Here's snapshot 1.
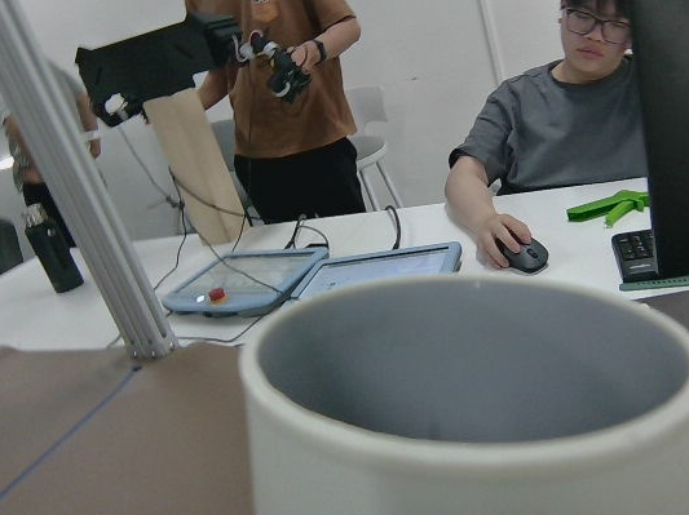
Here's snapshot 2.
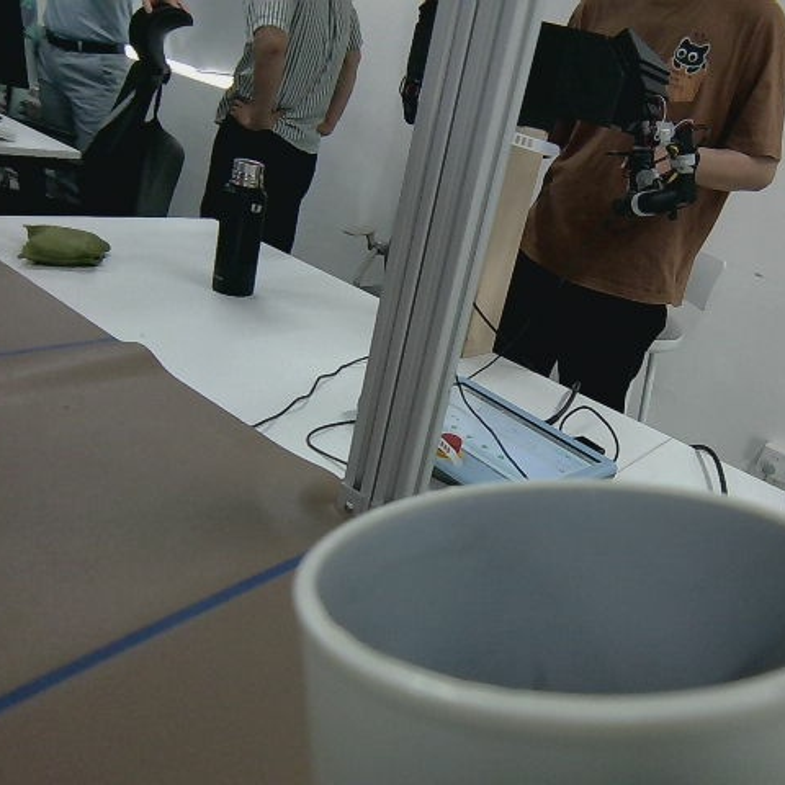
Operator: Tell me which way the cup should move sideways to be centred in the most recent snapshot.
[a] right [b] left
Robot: b
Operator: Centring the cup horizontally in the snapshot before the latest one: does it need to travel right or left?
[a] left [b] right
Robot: a
